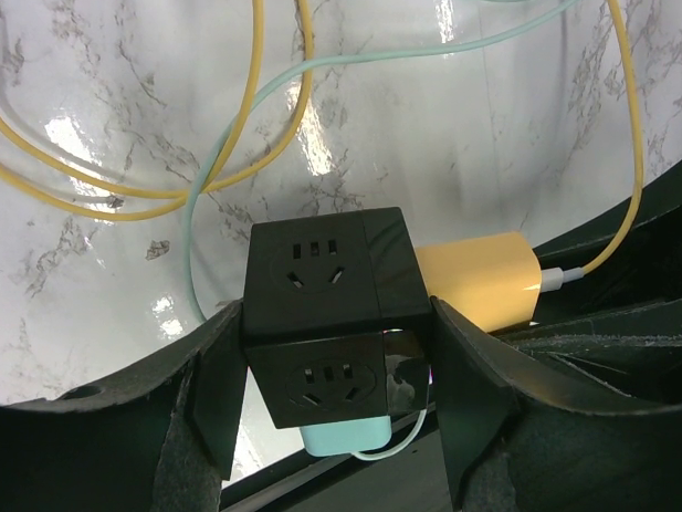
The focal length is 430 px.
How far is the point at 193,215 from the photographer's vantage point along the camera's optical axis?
179mm

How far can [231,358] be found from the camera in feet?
0.393

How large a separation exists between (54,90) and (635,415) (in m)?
0.182

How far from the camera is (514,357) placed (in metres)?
0.094

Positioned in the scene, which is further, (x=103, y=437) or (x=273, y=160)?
(x=273, y=160)

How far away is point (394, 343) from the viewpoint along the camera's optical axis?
13.2 cm

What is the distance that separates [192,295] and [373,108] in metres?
0.114

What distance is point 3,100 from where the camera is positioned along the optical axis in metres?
0.145

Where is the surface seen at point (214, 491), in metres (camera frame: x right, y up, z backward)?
(-0.031, -0.058, -0.106)

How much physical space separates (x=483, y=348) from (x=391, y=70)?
13.5 cm

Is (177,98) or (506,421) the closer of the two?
(506,421)

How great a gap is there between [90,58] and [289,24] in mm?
72

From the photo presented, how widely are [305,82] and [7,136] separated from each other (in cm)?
10.8

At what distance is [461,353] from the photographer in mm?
107

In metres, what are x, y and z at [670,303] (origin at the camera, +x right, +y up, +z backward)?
(0.112, -0.016, -0.144)

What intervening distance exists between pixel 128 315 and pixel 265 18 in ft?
0.435

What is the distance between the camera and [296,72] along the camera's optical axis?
6.86 inches

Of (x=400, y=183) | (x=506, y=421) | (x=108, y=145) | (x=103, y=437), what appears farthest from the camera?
(x=400, y=183)

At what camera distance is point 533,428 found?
68 millimetres

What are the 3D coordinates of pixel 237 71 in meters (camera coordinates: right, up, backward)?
(-0.040, 0.071, -0.166)

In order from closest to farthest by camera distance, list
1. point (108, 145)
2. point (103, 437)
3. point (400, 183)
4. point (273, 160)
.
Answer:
point (103, 437) < point (108, 145) < point (273, 160) < point (400, 183)

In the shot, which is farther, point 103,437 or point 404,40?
point 404,40

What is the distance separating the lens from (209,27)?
0.158 m
